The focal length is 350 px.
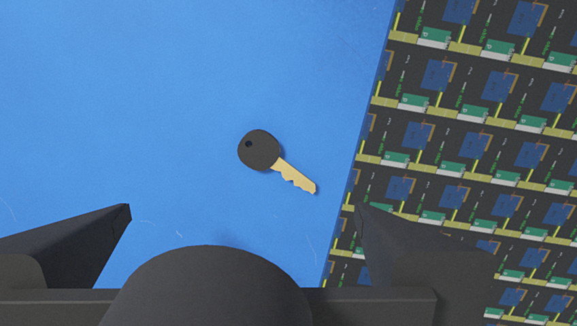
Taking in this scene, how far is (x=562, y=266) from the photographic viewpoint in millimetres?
1370

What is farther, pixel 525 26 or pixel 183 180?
pixel 525 26

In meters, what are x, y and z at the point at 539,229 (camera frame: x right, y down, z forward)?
(0.934, 0.250, 1.304)

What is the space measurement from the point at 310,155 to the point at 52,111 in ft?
0.453

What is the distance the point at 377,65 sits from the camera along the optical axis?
0.569 ft

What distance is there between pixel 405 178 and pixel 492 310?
2.458 feet

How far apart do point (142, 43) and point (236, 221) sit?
0.108 meters

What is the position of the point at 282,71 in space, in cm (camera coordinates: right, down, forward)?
(-0.3, -4.6, 17.5)

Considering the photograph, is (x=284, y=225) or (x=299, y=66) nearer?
(x=299, y=66)

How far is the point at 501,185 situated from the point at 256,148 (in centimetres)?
130.0

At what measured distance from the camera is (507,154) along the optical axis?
3.896ft

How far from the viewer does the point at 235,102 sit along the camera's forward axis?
7.12 inches

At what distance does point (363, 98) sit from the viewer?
18.0 centimetres

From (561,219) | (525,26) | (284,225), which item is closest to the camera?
(284,225)

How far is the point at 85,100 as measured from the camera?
181mm

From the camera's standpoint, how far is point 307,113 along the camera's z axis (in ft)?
0.600

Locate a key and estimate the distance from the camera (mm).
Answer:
(270, 158), 189 mm

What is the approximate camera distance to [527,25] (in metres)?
1.028
